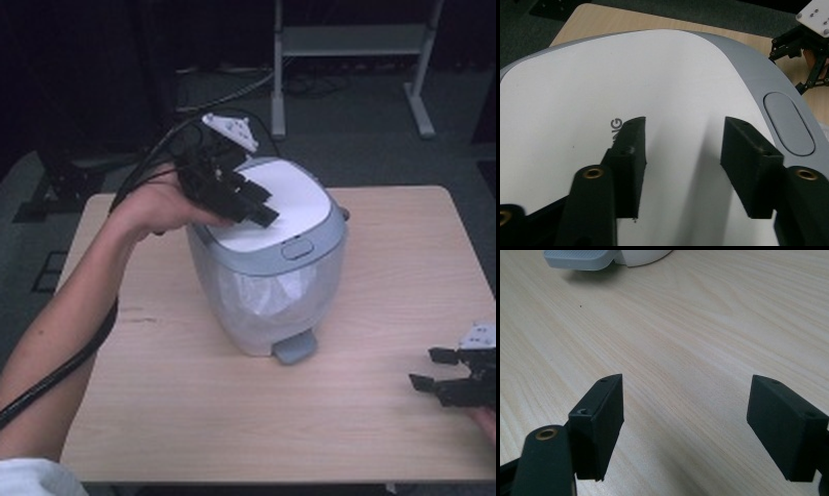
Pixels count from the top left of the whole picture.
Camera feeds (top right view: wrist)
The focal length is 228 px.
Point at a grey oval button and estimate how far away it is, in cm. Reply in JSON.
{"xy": [788, 122], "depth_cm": 13.0}
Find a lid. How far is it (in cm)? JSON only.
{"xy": [573, 100], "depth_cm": 13.7}
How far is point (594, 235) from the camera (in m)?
0.047
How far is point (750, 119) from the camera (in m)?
0.129
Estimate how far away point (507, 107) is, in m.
0.133
